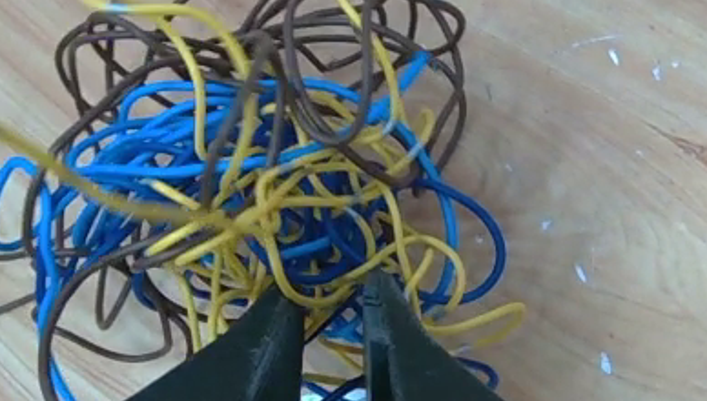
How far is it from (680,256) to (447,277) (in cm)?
5.4

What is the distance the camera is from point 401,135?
0.562 feet

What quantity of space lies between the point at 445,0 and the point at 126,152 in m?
0.09

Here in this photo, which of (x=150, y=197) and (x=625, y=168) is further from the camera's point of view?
(x=625, y=168)

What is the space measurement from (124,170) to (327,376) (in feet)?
0.22

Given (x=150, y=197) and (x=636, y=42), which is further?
(x=636, y=42)

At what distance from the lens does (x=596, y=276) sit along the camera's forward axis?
0.594 ft

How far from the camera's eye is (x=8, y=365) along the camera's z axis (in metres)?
0.21

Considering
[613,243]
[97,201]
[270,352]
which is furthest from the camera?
[613,243]

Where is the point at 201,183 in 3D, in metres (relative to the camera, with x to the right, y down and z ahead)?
(-0.030, -0.003, 0.155)

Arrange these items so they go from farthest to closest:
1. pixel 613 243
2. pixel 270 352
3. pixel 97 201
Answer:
pixel 613 243 → pixel 97 201 → pixel 270 352

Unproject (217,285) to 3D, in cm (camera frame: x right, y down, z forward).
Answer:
(-2.7, 1.7, 15.6)

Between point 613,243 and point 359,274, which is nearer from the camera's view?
point 359,274

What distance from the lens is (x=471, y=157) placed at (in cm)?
19.5

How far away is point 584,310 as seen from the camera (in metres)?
0.18

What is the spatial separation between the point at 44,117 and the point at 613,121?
0.519 ft

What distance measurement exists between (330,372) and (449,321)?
1.21 inches

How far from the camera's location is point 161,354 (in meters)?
0.20

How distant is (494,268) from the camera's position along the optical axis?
184 mm

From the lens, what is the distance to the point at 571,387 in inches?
6.95

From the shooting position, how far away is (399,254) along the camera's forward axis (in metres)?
0.16

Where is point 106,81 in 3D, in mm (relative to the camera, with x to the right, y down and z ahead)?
(-70, -34, 224)

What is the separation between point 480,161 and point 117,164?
86 mm
